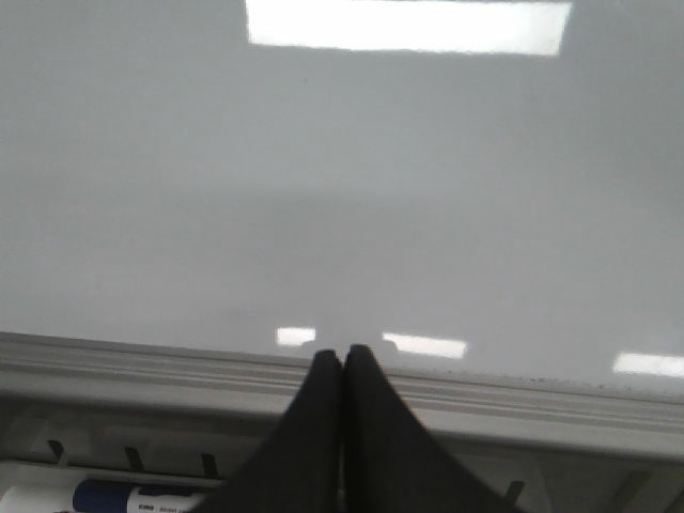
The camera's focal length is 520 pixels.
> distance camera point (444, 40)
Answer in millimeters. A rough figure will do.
Approximately 183 mm.
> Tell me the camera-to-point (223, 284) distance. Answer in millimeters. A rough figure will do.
Roughly 180 mm from the viewpoint.
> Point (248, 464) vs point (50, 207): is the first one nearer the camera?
Yes
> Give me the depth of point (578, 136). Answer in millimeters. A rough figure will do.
I'd estimate 183 mm.
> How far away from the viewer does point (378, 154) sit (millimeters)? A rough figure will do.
Maybe 183 mm.
